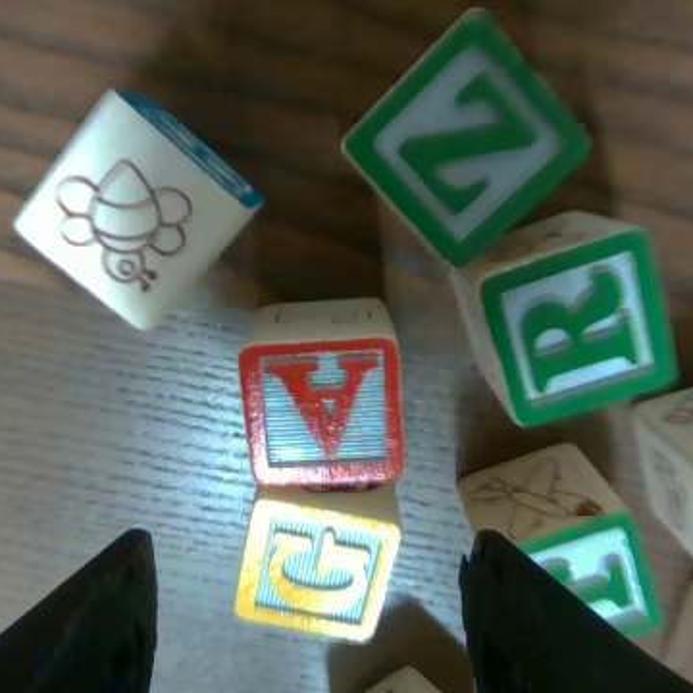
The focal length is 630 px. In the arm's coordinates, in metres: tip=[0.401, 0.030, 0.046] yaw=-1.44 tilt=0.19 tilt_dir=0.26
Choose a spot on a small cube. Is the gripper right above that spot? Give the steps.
Small cube: pixel (324, 536)
Spot straight below the gripper: (303, 487)
Gap right in the picture ≈ 0.004 m
Gap up in the picture ≈ -0.011 m
Picture right, in the arm's axes = (cos(yaw), sin(yaw)) = (cos(-1.44), sin(-1.44)) = (0.130, -0.991)
Picture up, in the arm's axes = (-sin(yaw), cos(yaw)) = (0.991, 0.130)
Move = gap right × picture right + gap up × picture up = 0.004 × (0.130, -0.991) + (-0.011) × (0.991, 0.130) = (-0.010, -0.005) m
Goal = tip + move = (0.401, 0.030) + (-0.010, -0.005) = (0.391, 0.025) m
Distance to move = √((-0.010)² + (-0.005)²) = 0.011 m
Lined up (within 0.02 m)? 0.011 < 0.02, so yes
